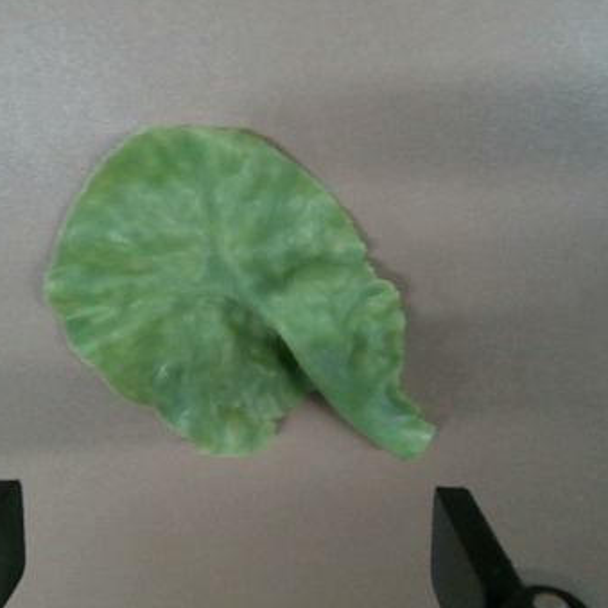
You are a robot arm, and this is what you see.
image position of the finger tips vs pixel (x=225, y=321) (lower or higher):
Lower.
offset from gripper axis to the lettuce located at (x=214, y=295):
Left by 1 cm, up by 4 cm.
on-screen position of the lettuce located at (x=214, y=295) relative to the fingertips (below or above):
Above.
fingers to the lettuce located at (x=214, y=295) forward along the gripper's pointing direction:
9 cm.
